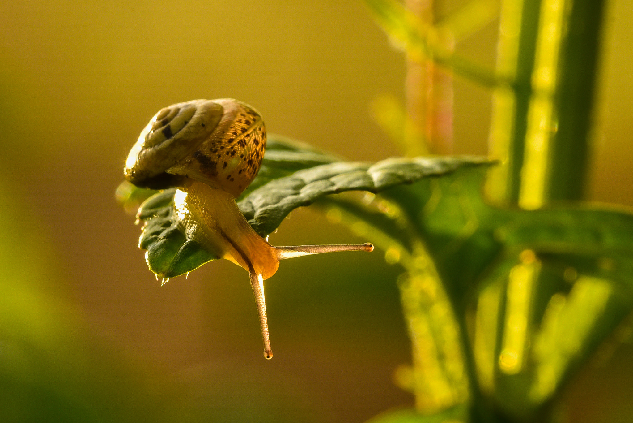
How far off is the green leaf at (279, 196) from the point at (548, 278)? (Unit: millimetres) 32 millimetres
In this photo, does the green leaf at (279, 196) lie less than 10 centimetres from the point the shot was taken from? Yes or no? yes
